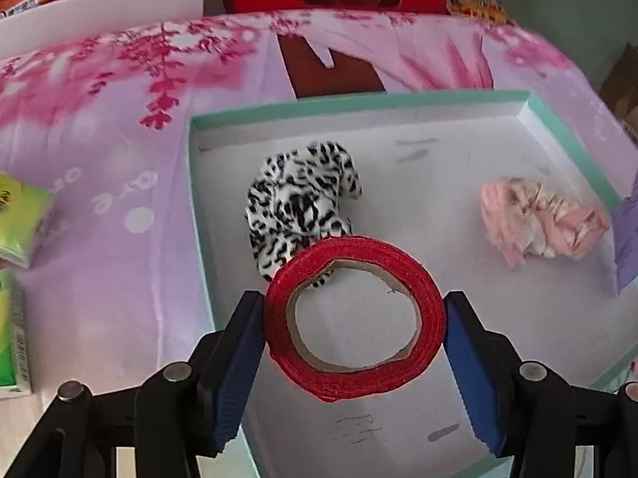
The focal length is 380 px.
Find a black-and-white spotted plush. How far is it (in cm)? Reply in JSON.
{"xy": [301, 199], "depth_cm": 16.8}
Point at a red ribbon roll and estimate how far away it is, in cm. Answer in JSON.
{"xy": [353, 371], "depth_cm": 10.7}
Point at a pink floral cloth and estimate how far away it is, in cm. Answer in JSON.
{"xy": [107, 150], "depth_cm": 21.9}
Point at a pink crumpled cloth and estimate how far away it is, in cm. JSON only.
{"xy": [538, 220], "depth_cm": 21.6}
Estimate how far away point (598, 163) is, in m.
0.320
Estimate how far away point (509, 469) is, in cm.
14.7
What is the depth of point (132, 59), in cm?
27.9
